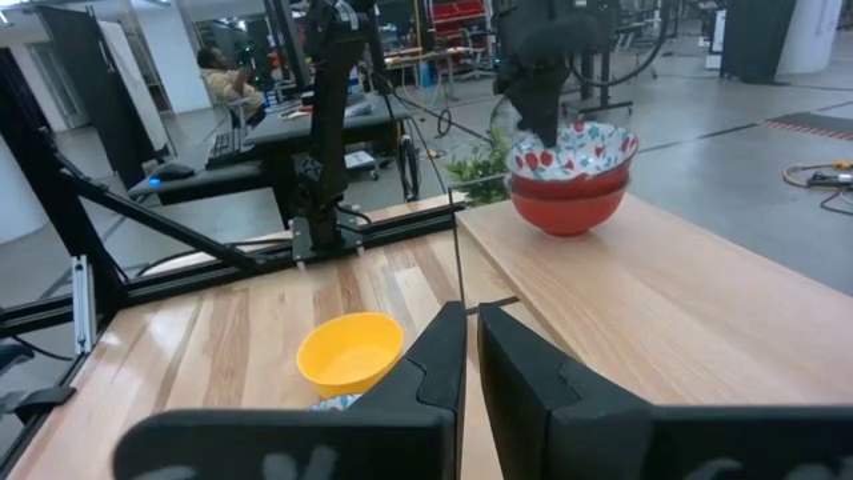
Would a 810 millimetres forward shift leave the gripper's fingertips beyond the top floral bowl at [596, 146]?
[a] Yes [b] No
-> a
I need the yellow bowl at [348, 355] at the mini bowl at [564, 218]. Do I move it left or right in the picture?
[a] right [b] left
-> a
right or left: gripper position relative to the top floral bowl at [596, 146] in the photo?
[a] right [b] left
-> b
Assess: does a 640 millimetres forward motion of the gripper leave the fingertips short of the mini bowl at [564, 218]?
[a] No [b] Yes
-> a
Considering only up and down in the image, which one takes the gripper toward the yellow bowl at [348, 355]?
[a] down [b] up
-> a
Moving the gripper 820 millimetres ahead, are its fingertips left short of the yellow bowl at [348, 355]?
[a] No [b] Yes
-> a
